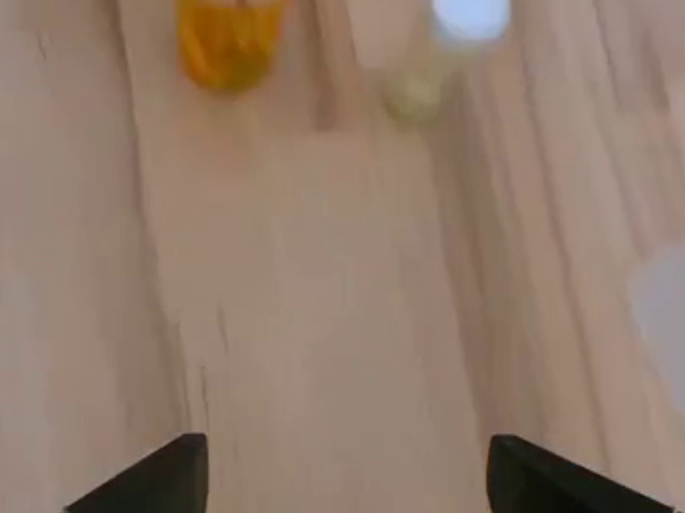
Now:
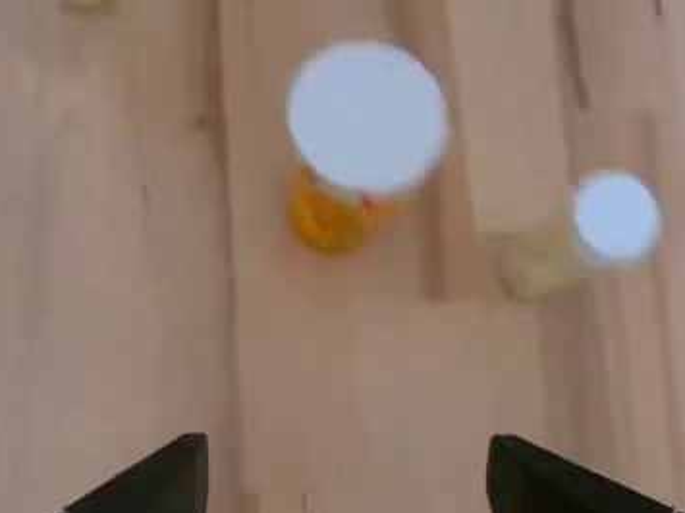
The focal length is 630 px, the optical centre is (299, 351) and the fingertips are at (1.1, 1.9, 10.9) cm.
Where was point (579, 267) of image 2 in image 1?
[447, 56]
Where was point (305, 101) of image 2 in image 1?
out of view
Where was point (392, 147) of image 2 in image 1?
out of view
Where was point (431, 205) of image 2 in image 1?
[311, 13]
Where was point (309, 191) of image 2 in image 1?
[193, 7]
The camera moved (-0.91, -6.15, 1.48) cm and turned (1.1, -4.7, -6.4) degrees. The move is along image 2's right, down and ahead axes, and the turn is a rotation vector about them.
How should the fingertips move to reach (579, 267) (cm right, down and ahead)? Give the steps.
In image 1: (447, 56)
Lens distortion: small
With the camera's turn undone = (447, 56) rotated by (-1.1, 4.7, 6.4) degrees = (533, 85)
Disparity in y = 85 - 267 = -182 px
Pixels from centre = 85 - 351 = -266 px
Depth = (focal length * move down - pixels from centre * move ahead) / disparity = (630 * (-6.15) - (-266) * 1.48) / (-182) = (-3874.5 - (-393.68)) / (-182) = -3480.82 / (-182) = 19.1 cm
Right of the camera = (x - centre x) * depth / focal length = (579 - 299) * 19.1 / 630 = 8.5 cm
Down from the camera = (y - centre y) * depth / focal length = (267 - 351) * 19.1 / 630 = -2.5 cm
From the fingertips = (right, down, depth) - fingertips = (8.5, -2.5, 19.1) - (1.1, 1.9, 10.9) = (7.4, -4.4, 8.2) cm
If I closed now, would that point be between the fingertips? no
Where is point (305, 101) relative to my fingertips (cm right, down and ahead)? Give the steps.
In image 1: out of view, so can't triangulate
Depth by eye ≈ 17.2 cm
Right of the camera = (x - centre x) * depth / focal length = (305 - 299) * 17.2 / 630 = 0.2 cm
Down from the camera = (y - centre y) * depth / focal length = (101 - 351) * 17.2 / 630 = -6.8 cm
From the fingertips = (right, down, depth) - fingertips = (0.2, -6.8, 17.2) - (1.1, 1.9, 10.9) = (-0.9, -8.7, 6.3) cm
If I closed now, would that point be between the fingertips? no
